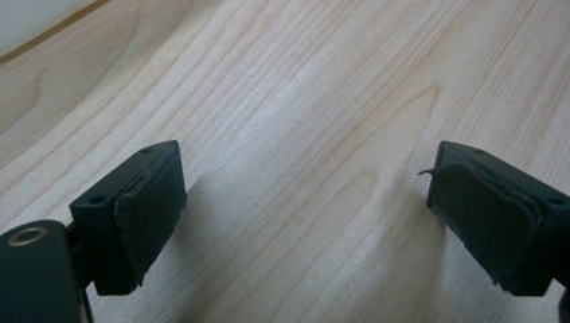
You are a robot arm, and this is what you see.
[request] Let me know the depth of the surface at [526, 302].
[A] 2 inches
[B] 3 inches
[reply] [B]
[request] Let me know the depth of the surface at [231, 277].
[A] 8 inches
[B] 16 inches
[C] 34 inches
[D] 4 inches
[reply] [D]
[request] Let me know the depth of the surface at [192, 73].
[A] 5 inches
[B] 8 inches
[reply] [A]
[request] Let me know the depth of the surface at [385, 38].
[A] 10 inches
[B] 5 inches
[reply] [B]
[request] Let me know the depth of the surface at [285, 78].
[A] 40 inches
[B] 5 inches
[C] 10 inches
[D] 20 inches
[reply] [B]
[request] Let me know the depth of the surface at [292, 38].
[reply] 5 inches
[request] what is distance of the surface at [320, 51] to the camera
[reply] 5 inches
